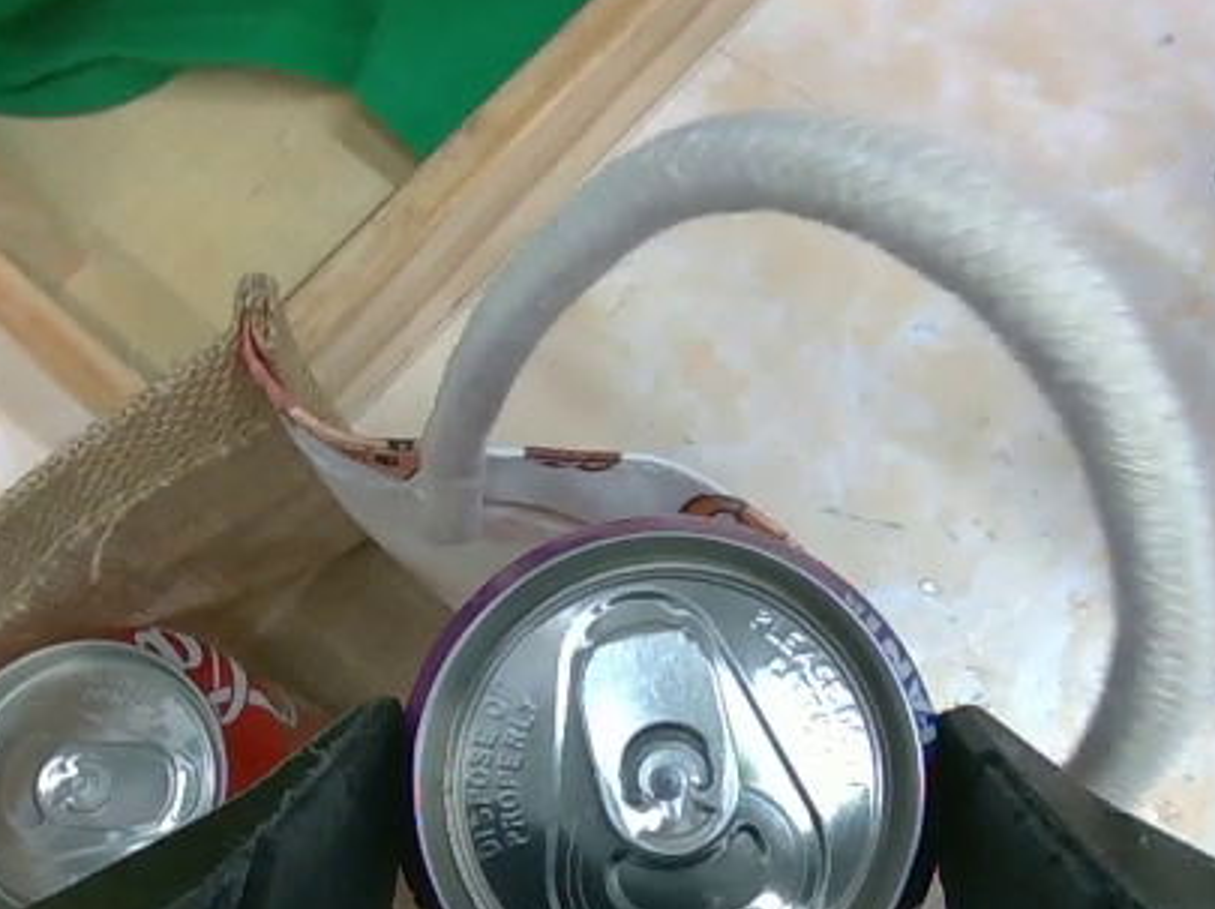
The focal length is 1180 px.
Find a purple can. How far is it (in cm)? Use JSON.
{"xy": [676, 727], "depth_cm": 12.6}
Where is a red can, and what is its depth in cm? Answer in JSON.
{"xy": [109, 736], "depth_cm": 21.6}
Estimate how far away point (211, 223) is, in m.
0.36
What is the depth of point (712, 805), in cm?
12.4
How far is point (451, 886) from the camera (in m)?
0.12
